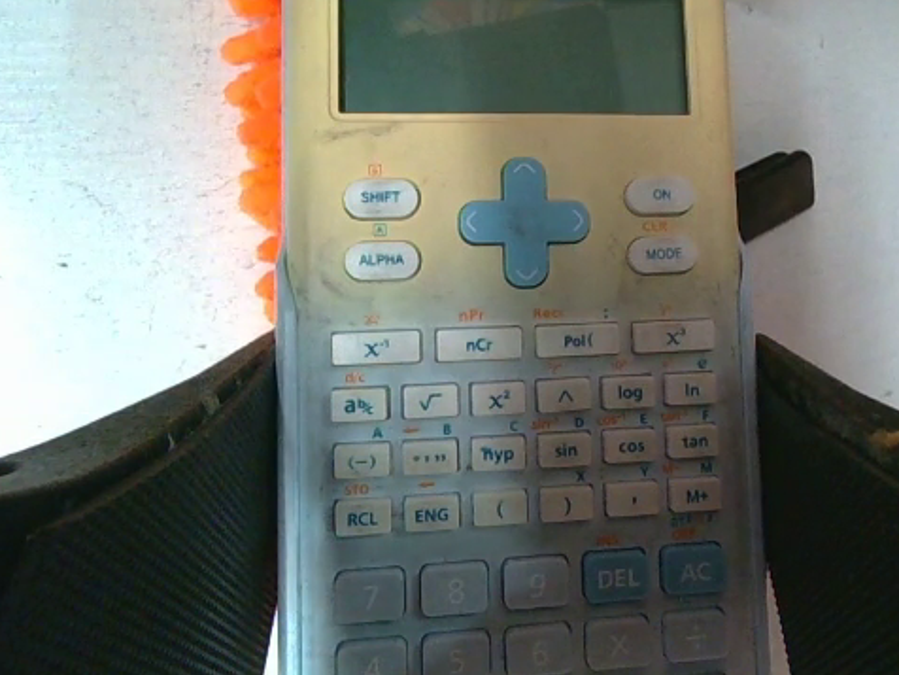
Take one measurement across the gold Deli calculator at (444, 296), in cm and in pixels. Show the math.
Real span: about 7.6 cm
Edges: (279, 293), (745, 302)
Span in the image = sqrt((745 - 279)^2 + (302 - 293)^2) = 466 px
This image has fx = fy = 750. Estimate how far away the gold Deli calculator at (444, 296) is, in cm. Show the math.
Depth = focal length * real span / span in the image = 750 * 7.6 / 466 = 12.2 cm
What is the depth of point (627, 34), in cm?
12.9
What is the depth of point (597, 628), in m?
0.116
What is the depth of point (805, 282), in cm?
23.9
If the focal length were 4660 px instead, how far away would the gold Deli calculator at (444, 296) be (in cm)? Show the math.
Depth = focal length * real span / span in the image = 4660 * 7.6 / 466 = 76.0 cm
